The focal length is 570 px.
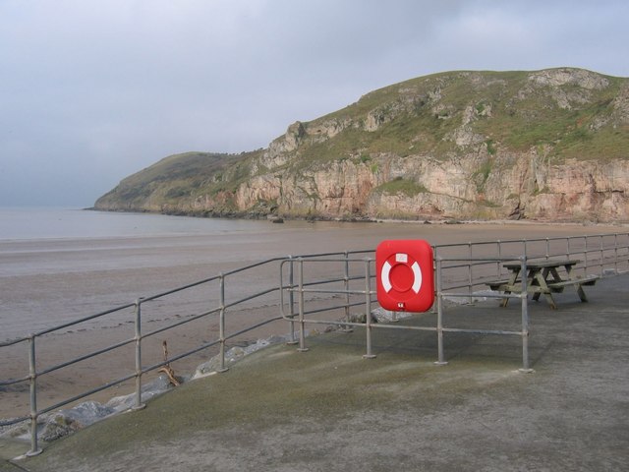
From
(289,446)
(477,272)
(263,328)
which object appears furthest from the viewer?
(477,272)

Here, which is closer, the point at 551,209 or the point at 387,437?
the point at 387,437

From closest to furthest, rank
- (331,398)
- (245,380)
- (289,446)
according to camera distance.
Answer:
(289,446) → (331,398) → (245,380)

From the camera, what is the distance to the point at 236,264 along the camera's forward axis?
2859 centimetres

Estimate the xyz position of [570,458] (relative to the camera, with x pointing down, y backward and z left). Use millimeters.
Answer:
(1543, -3930, -1775)

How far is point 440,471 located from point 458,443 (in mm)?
495

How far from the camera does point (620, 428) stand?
174 inches

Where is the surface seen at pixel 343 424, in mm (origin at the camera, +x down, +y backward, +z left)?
(1607, -4840, -248)

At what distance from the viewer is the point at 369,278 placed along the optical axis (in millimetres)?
7121

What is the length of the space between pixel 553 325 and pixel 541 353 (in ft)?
6.38

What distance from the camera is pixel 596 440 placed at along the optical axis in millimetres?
4223

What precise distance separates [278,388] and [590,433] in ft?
9.90

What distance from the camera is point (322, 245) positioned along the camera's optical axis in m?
40.7

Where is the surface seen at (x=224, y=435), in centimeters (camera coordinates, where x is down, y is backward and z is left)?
(169, -482, 76)

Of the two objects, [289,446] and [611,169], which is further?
[611,169]

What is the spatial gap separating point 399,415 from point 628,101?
3120 inches

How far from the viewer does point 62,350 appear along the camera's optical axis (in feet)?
40.5

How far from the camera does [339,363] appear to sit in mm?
6949

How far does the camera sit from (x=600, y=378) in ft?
18.9

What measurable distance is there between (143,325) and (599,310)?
10519 millimetres

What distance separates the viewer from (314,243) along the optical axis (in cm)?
4328

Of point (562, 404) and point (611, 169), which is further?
point (611, 169)

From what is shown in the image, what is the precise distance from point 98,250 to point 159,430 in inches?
1464
